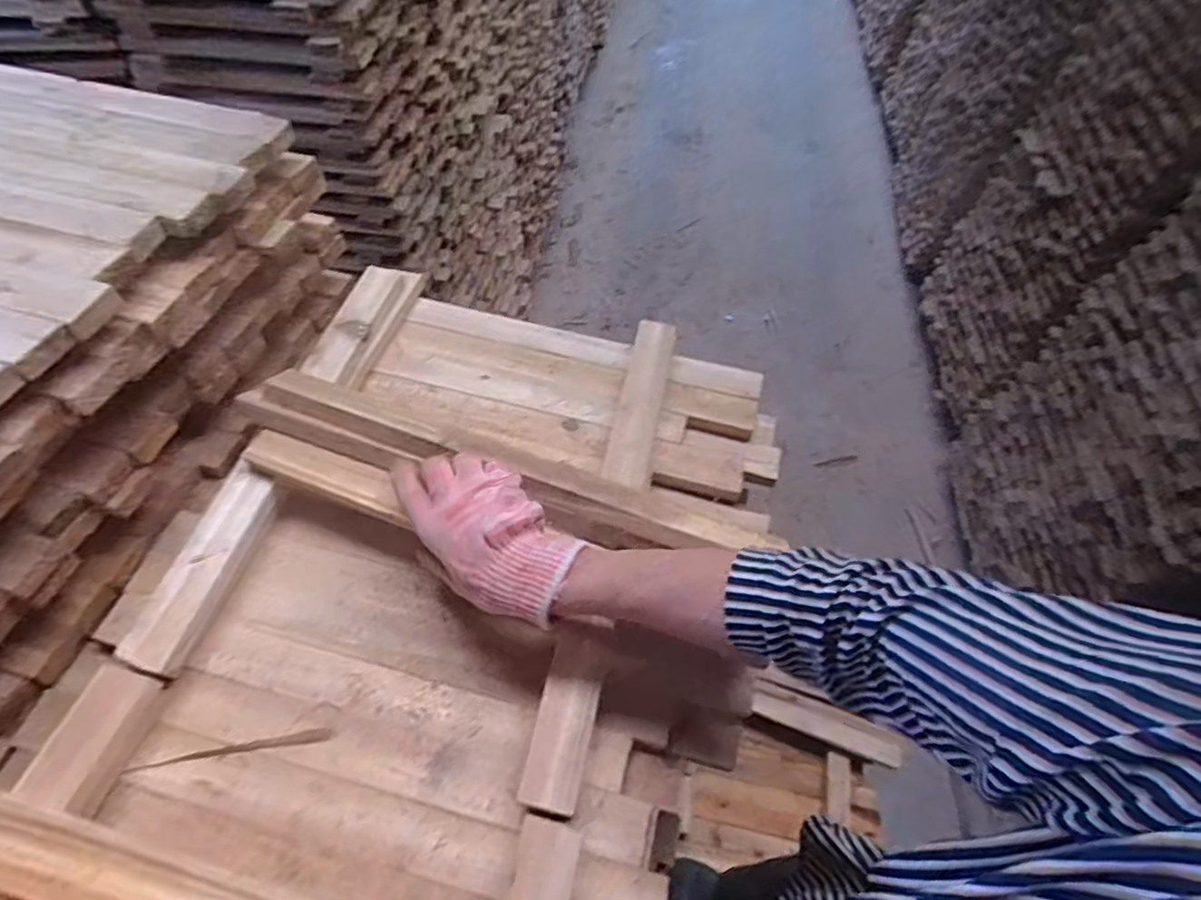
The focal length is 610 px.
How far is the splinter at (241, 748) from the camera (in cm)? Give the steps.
Edge pixels: (126, 769), (333, 733)
Physical size ≈ 16.1 cm
Apparent size = √((333 − 126)² + (769 − 733)²) = 210 px
Depth = focal length × physical size ÷ apparent size = 610 × 16.1 ÷ 210 = 46.8 cm
